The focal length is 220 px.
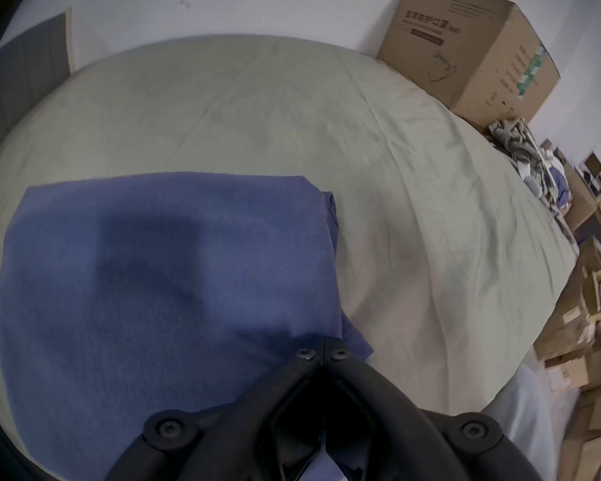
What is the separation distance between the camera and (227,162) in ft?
0.575

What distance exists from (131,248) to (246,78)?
0.314 m

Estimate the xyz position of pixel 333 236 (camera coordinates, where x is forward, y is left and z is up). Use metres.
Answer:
(0.153, -0.023, 0.003)

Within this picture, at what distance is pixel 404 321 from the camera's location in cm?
13.1

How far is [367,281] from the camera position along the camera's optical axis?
0.467 ft

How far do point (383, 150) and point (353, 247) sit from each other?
15.1cm

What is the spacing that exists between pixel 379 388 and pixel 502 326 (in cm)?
19.0

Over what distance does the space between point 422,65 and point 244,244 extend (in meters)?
0.951

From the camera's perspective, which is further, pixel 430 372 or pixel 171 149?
pixel 171 149

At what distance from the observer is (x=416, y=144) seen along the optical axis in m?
0.268

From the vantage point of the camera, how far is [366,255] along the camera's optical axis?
0.501 ft

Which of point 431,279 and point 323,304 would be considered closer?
point 323,304

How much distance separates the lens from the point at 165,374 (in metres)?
0.092

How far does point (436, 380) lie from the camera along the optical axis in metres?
0.111

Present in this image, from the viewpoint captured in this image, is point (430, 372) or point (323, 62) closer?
point (430, 372)

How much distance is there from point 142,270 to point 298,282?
0.320 feet

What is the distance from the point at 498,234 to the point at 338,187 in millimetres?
232

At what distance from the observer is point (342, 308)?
130mm

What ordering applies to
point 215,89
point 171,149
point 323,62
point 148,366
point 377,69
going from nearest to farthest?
point 148,366, point 171,149, point 215,89, point 323,62, point 377,69

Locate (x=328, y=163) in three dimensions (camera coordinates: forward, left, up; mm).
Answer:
(198, -25, 73)

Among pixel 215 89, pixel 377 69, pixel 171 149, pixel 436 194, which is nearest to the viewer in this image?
pixel 171 149

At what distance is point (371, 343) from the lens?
12.1 cm

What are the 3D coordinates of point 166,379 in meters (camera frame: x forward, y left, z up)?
(0.091, 0.075, -0.075)
